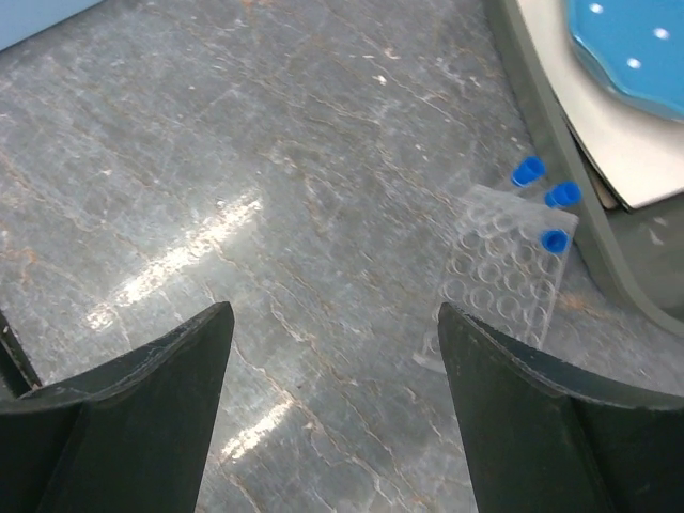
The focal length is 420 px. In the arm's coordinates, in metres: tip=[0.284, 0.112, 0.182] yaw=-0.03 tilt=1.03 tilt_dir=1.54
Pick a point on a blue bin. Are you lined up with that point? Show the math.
Blue bin: pixel (25, 18)
Going straight down, the gripper lands at: (335, 321)
Error right in the picture ≈ -0.246 m
Error up in the picture ≈ 0.238 m
Picture right, in the arm's axes = (cos(yaw), sin(yaw)) = (cos(-0.03), sin(-0.03)) = (1.000, -0.030)
Picture up, in the arm's axes = (-sin(yaw), cos(yaw)) = (0.030, 1.000)
Move = error right × picture right + error up × picture up = -0.246 × (1.000, -0.030) + 0.238 × (0.030, 1.000) = (-0.239, 0.245) m
Target = tip + move = (0.284, 0.112) + (-0.239, 0.245) = (0.045, 0.357) m
Length of the move = √((-0.239)² + 0.245²) = 0.342 m
Lined up (within 0.02 m)? 0.342 ≥ 0.02, so no
